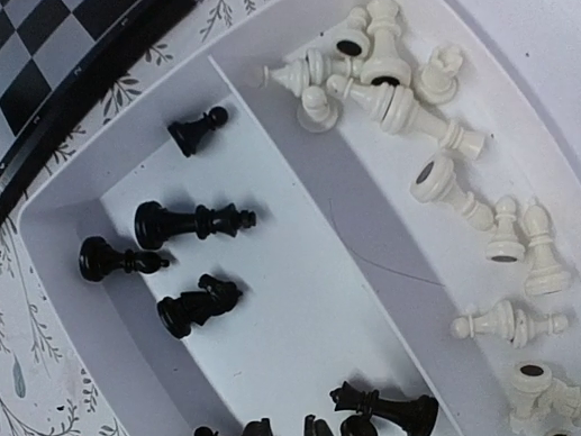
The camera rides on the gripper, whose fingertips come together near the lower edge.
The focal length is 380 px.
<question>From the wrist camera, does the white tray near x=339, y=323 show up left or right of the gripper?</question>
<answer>right</answer>
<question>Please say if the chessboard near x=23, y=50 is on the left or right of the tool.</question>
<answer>left</answer>
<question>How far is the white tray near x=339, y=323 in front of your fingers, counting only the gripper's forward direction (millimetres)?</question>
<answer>54 mm</answer>
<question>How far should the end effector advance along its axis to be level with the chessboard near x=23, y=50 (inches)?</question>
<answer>4.9 in</answer>
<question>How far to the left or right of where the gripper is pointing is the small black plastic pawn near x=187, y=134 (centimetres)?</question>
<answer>3.8 cm to the left</answer>
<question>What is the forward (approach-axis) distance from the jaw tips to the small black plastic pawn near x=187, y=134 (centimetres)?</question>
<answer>8.6 cm</answer>
